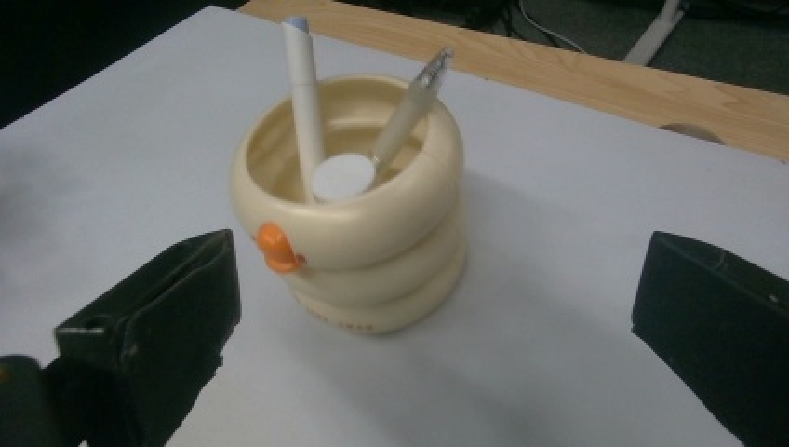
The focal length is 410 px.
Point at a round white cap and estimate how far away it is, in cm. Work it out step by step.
Position in the image: (339, 177)
Edges: (313, 176), (373, 176)
Apparent size = 373 - 313 = 60 px
Real size ≈ 2.3 cm
Depth = focal length · real size / apparent size = 410 · 2.3 / 60 = 15.7 cm
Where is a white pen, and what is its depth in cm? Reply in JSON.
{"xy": [302, 103], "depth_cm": 18.0}
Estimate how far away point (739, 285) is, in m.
0.064
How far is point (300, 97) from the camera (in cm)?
18.0
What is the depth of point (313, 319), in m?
0.229
